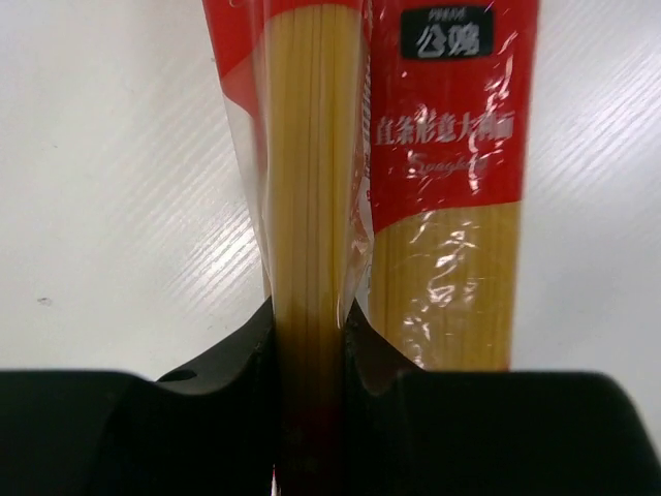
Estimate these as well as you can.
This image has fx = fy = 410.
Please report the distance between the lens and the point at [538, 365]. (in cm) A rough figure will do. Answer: That's 24 centimetres.
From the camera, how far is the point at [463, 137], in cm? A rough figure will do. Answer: The camera is 18 centimetres from the point at [463, 137].
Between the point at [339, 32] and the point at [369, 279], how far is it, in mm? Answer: They're about 123 millimetres apart.
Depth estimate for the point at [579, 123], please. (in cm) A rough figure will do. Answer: It's 20 centimetres away.
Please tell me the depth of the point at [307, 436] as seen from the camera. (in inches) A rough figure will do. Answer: The depth is 4 inches.
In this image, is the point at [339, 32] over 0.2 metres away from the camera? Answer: No.
